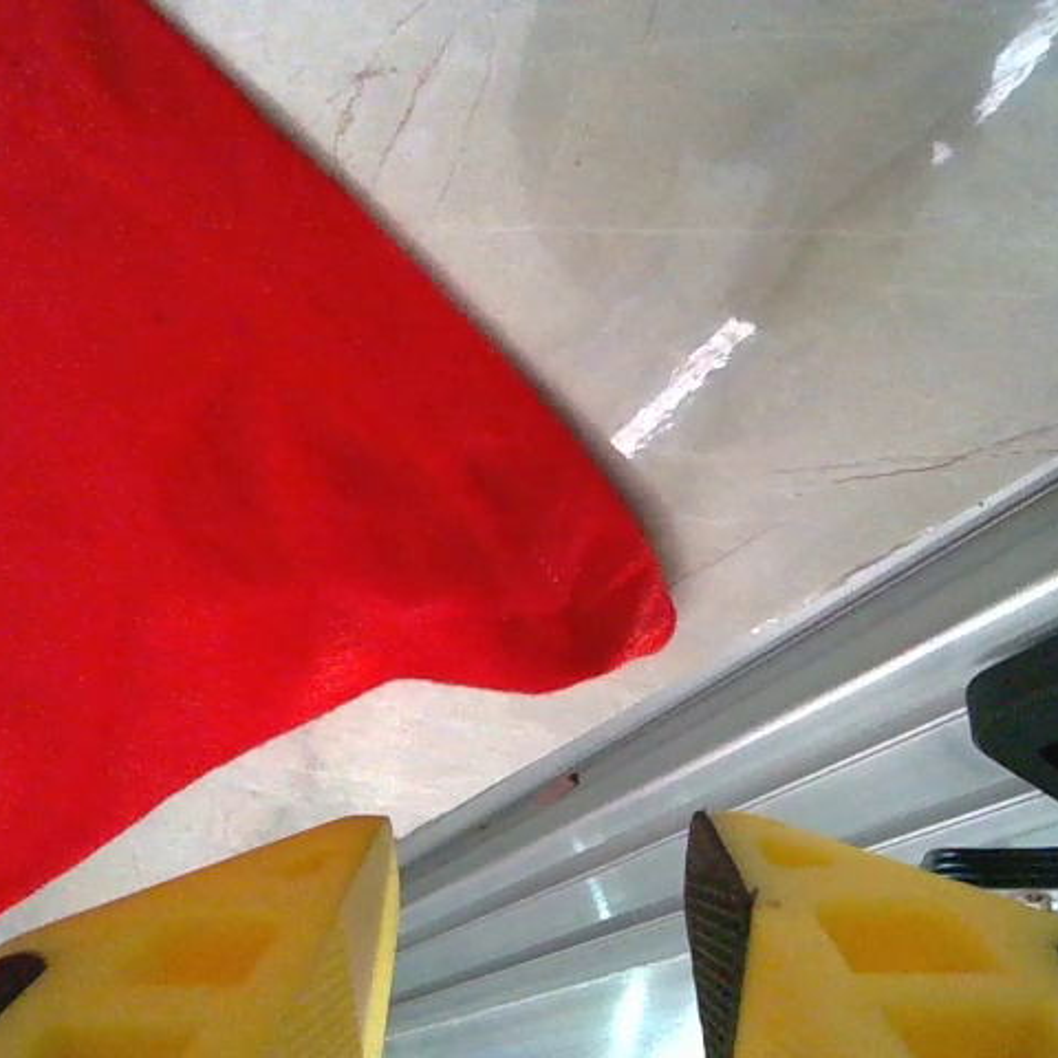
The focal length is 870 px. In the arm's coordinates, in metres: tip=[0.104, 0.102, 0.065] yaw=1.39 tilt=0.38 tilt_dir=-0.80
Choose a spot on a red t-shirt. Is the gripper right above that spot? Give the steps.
Red t-shirt: pixel (607, 616)
Spot straight below the gripper: (622, 503)
Gap right in the picture ≈ -0.001 m
Gap up in the picture ≈ -0.026 m
Picture right, in the arm's axes = (cos(yaw), sin(yaw)) = (cos(1.39), sin(1.39)) = (0.180, 0.984)
Picture up, in the arm's axes = (-sin(yaw), cos(yaw)) = (-0.984, 0.180)
Move = gap right × picture right + gap up × picture up = -0.001 × (0.180, 0.984) + (-0.026) × (-0.984, 0.180) = (0.025, -0.006) m
Goal = tip + move = (0.104, 0.102) + (0.025, -0.006) = (0.129, 0.096) m
Length of the move = √(0.025² + (-0.006)²) = 0.026 m
Lined up (within 0.02 m)? 0.026 ≥ 0.02, so no
